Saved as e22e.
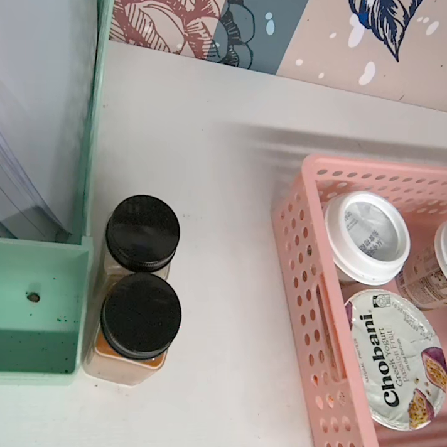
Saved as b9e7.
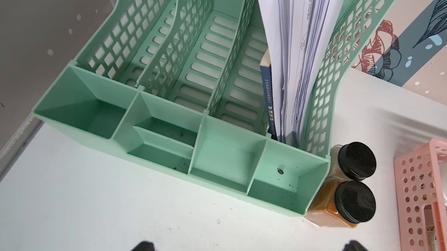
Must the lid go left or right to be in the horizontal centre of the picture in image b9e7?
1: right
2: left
2

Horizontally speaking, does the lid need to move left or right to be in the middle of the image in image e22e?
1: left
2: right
2

